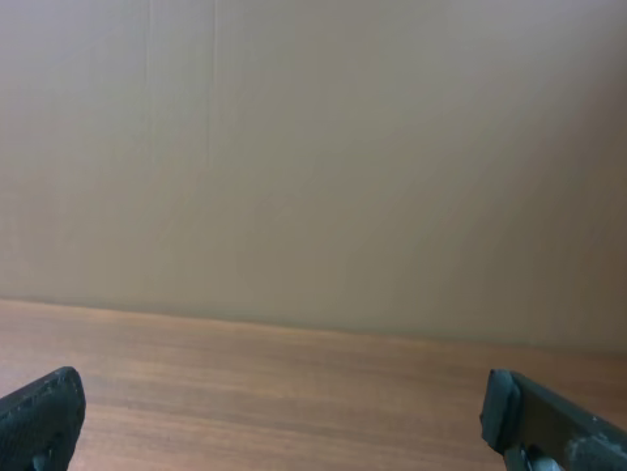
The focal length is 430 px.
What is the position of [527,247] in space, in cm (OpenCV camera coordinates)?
(30.2, 1.8, 61.5)

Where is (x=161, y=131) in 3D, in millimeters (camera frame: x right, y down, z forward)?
(-226, -154, 615)

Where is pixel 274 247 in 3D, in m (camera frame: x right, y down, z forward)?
(-0.059, 0.019, 0.647)

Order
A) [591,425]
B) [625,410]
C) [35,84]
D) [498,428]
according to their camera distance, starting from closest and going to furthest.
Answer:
[591,425], [498,428], [625,410], [35,84]

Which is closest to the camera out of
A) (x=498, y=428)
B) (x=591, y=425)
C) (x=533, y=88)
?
(x=591, y=425)

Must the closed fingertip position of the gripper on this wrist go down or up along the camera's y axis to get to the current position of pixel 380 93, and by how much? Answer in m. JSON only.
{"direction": "up", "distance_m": 0.227}

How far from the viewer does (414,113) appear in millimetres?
582

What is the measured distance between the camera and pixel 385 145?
1.955 ft

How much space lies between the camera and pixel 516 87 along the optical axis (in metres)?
0.564

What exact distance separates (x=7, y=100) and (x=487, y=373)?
2.628 ft

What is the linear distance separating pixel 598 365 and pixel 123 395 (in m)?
0.618

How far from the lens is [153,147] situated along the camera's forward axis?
623 mm

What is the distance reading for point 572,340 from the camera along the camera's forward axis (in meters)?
0.640

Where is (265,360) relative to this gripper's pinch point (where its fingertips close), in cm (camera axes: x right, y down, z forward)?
(-5.9, 13.1, 46.6)

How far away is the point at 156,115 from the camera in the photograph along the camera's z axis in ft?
2.001

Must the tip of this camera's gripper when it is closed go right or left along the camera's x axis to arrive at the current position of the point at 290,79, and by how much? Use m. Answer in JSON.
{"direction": "left", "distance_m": 0.027}

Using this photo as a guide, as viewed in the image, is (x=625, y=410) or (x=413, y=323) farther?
(x=413, y=323)

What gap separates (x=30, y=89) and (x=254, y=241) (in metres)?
0.410

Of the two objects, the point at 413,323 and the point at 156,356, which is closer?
the point at 156,356

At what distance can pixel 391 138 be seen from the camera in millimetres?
593

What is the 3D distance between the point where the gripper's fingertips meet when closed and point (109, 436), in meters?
0.403

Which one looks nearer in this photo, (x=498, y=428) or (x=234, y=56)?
(x=498, y=428)

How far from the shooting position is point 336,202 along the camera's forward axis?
621 mm

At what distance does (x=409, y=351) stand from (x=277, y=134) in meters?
0.360

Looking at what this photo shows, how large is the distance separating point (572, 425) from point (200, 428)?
16.56 inches

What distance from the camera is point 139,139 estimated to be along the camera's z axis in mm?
621

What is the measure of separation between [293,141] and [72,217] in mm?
380
